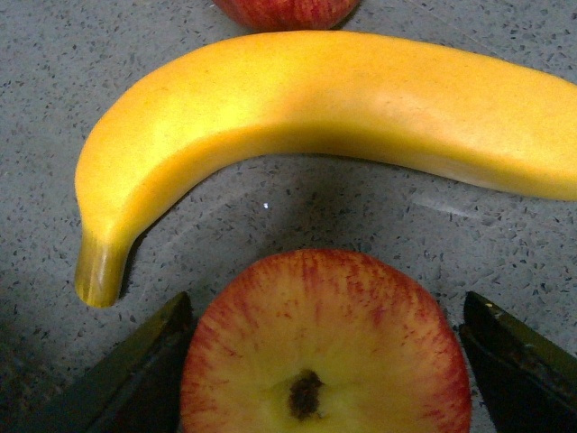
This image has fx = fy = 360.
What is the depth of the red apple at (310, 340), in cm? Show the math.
Actual span ≈ 5.5 cm
Edges: (192, 340), (456, 340)
Span in pixels = 456 - 192 = 264 px
Depth = focal length × actual span / span in pixels = 360 × 5.5 / 264 = 7.5 cm
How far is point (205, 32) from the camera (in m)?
0.164
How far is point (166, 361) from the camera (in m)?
0.077
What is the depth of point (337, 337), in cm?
6.9
